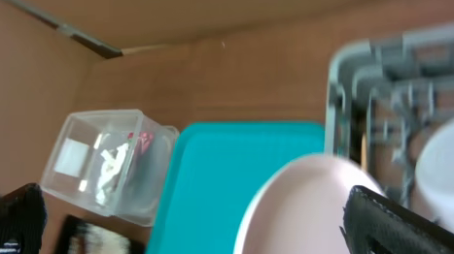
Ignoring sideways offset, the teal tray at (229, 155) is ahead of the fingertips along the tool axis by 35 cm.
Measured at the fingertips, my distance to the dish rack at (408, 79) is 35 cm.
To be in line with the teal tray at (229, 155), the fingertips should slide 6 cm right.
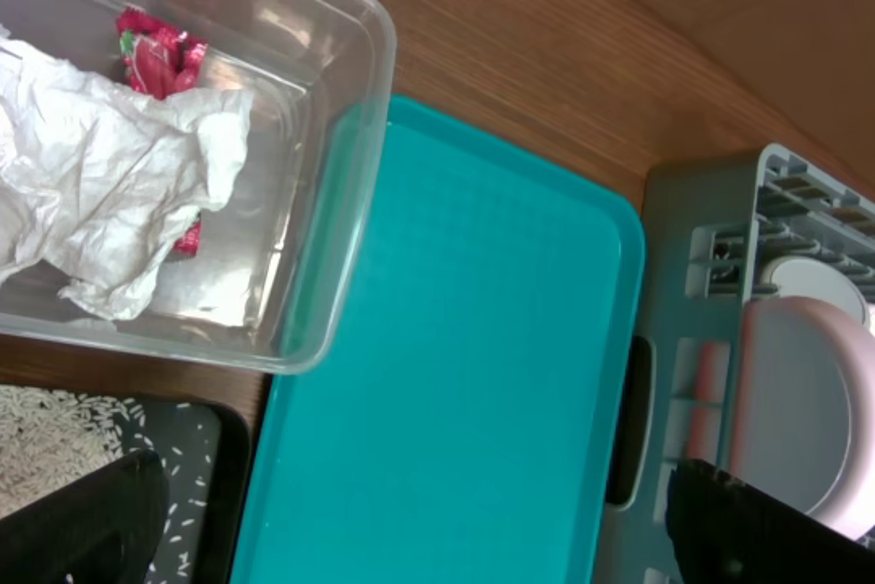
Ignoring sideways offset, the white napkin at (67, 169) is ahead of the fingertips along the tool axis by 17 cm.
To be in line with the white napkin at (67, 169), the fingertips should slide 16 cm left.
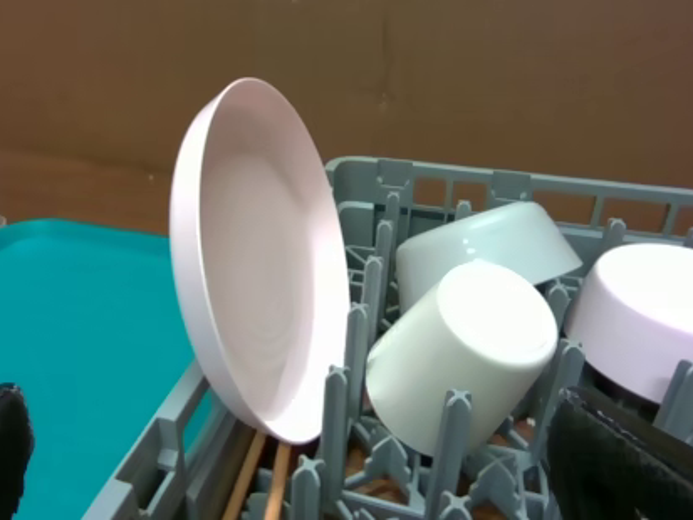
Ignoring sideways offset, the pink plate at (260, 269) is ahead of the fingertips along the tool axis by 19 cm.
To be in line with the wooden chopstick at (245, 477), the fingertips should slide 2 cm left.
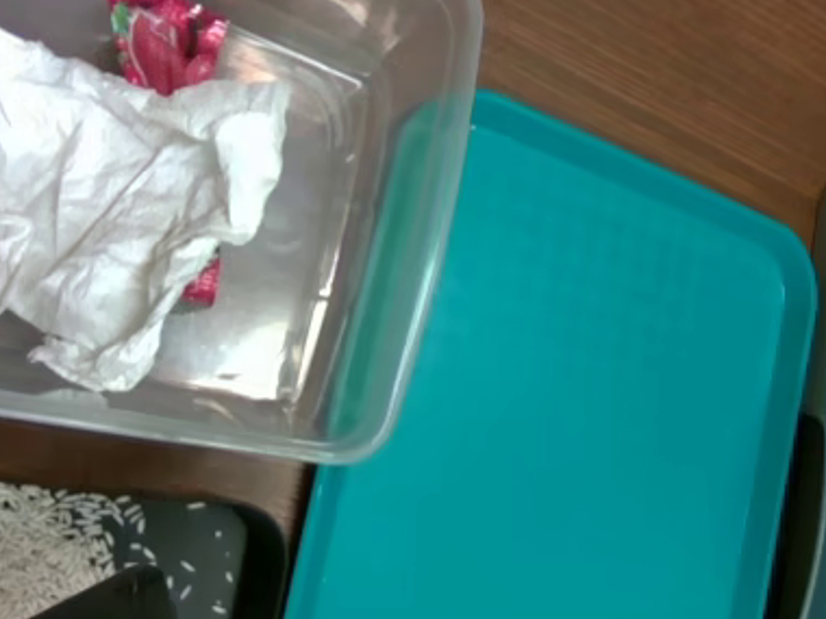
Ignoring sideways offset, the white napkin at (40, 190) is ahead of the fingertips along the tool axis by 17 cm.
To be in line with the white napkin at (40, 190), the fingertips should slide 16 cm left.
